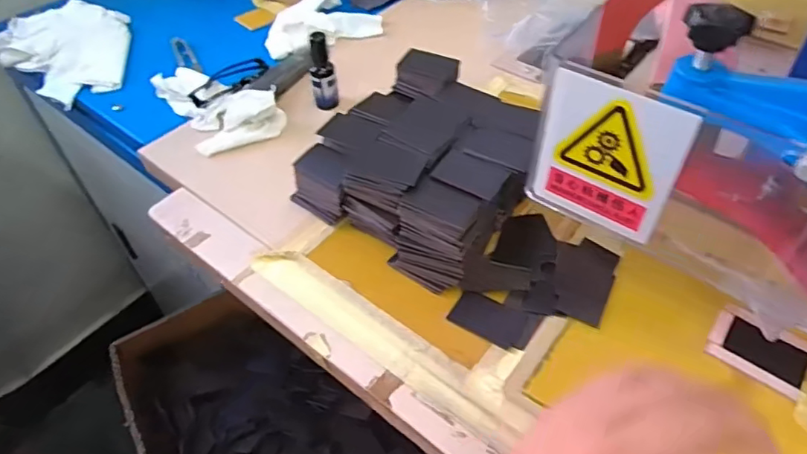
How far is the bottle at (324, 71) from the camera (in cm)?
60.9
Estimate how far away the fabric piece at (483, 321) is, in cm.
43.3
